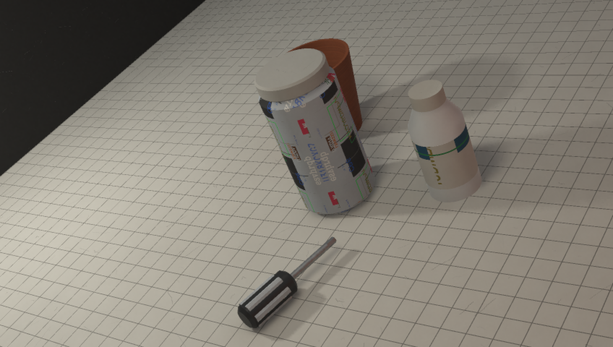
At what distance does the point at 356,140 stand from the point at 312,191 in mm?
62

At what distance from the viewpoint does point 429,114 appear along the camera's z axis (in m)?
0.71

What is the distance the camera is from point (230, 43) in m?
1.23

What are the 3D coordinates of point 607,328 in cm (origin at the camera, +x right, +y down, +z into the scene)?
(20.8, 10.7, 58.5)

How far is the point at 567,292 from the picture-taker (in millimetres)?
624

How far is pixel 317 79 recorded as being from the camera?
728 millimetres

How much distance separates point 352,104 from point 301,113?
6.47 inches

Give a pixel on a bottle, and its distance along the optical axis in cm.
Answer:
[442, 144], 72.0 cm

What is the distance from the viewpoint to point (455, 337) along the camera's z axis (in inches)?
24.67

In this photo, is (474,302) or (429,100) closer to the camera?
(474,302)

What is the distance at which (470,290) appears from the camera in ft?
2.17

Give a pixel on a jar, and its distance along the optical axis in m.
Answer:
(314, 131), 0.743 m

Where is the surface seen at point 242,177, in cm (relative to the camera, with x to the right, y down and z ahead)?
(-6.9, 0.4, 91.5)

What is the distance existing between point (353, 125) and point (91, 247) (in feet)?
1.07

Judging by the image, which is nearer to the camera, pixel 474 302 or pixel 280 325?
pixel 474 302

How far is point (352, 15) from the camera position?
1.16 meters

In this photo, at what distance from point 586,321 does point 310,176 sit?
28.1 cm

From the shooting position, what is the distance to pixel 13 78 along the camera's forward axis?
113.9 cm

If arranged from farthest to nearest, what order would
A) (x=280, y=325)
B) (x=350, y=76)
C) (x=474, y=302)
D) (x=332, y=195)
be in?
(x=350, y=76) > (x=332, y=195) > (x=280, y=325) > (x=474, y=302)
